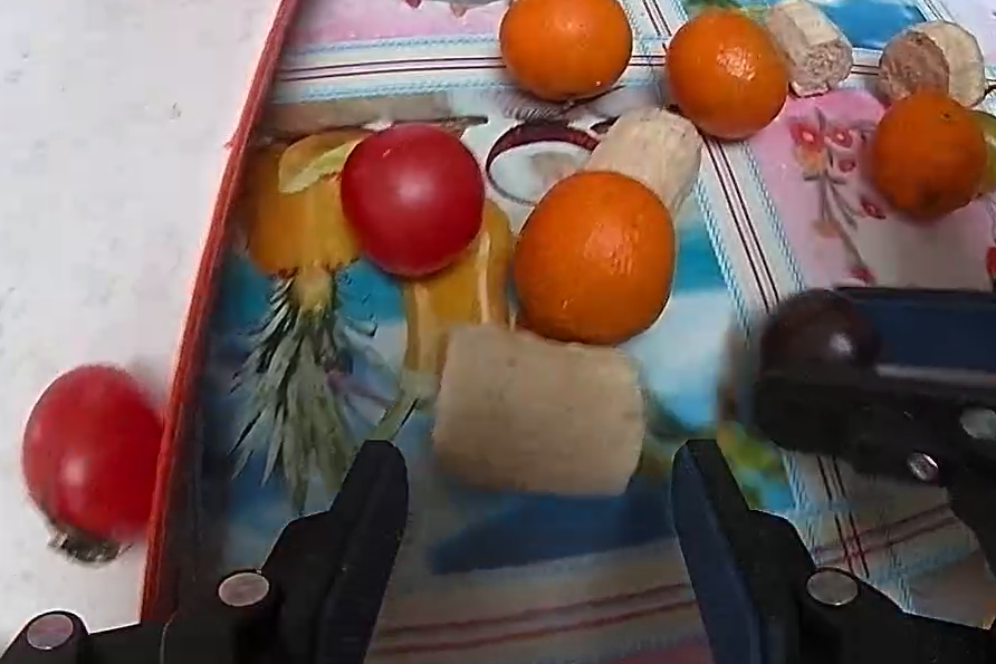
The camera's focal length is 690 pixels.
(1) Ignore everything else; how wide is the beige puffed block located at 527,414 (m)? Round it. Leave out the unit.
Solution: 0.04
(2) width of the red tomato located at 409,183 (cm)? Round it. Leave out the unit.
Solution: 3
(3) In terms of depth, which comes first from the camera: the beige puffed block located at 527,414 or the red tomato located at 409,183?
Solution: beige puffed block
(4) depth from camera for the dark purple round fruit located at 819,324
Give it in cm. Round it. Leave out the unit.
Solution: 13
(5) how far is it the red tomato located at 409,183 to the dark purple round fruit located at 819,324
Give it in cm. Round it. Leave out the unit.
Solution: 9
